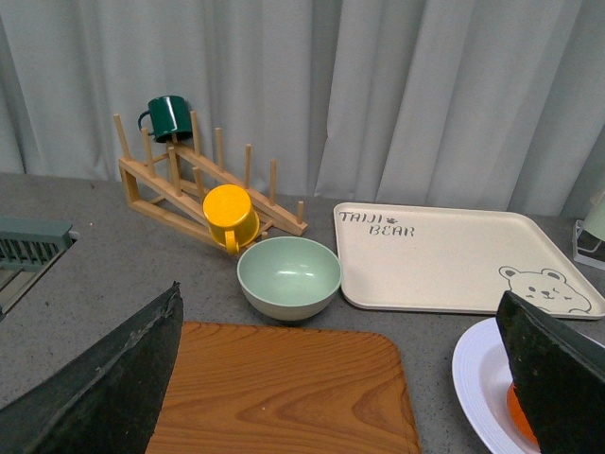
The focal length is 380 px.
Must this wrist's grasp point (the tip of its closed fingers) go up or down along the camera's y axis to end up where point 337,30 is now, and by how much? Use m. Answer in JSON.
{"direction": "up", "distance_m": 0.347}

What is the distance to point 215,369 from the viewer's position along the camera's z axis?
411mm

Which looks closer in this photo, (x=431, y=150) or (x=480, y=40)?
(x=480, y=40)

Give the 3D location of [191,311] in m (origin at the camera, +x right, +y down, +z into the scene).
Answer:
(-0.145, 0.104, 0.494)

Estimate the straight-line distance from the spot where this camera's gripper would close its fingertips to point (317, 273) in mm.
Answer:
434

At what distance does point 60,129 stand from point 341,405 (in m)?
0.72

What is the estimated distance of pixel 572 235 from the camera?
707 mm

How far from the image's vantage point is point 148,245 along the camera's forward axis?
1.997 feet

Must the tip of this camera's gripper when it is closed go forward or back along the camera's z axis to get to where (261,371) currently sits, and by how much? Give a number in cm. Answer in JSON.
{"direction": "forward", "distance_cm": 31.0}

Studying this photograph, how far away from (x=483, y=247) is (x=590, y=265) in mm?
178

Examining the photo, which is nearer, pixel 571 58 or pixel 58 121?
pixel 571 58

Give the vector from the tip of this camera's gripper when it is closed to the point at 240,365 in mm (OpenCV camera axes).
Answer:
(-78, 128, 314)

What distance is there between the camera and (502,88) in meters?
0.64

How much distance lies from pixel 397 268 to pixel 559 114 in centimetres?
42.2

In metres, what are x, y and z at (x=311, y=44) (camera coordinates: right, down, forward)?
(0.016, -0.310, 0.621)

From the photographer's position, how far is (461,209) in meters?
0.76

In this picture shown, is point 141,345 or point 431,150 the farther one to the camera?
point 431,150

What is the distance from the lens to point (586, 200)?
757 millimetres

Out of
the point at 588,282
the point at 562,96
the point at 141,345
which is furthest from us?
the point at 562,96

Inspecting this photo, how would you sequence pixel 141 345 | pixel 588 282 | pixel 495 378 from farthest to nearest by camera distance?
1. pixel 588 282
2. pixel 495 378
3. pixel 141 345

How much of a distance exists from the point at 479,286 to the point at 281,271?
301 millimetres

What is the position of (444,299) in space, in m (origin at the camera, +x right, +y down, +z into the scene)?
(0.204, 0.095, 0.539)

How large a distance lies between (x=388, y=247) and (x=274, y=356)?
11.86 inches

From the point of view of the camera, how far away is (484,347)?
43.7cm

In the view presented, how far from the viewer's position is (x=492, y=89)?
636 millimetres

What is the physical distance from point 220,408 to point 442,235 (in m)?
0.49

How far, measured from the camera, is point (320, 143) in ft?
2.37
